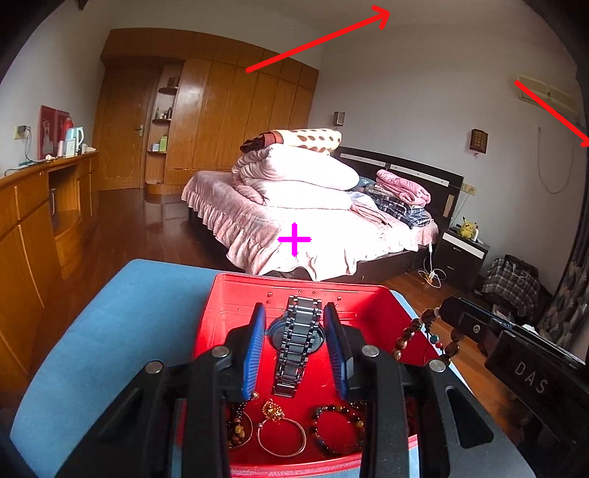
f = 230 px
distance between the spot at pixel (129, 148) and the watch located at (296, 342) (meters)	3.83
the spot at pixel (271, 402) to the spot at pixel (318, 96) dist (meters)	4.22
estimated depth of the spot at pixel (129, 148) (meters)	2.50
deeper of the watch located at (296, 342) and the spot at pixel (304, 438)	spot at pixel (304, 438)
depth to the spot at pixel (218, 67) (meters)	2.30
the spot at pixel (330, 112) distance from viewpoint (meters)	3.13
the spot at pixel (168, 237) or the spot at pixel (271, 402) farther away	spot at pixel (168, 237)
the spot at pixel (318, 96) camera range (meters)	3.26
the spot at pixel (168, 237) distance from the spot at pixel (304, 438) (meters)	1.89
